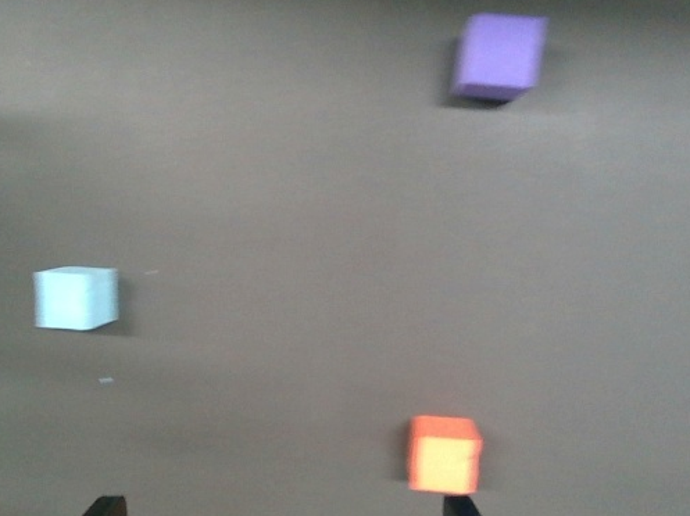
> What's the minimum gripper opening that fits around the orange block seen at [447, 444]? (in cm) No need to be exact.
7 centimeters
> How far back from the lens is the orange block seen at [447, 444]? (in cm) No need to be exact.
58 centimeters from the camera.
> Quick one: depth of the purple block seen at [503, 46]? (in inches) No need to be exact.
Approximately 20 inches.
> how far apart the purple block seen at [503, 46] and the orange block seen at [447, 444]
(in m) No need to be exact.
Approximately 0.40 meters.
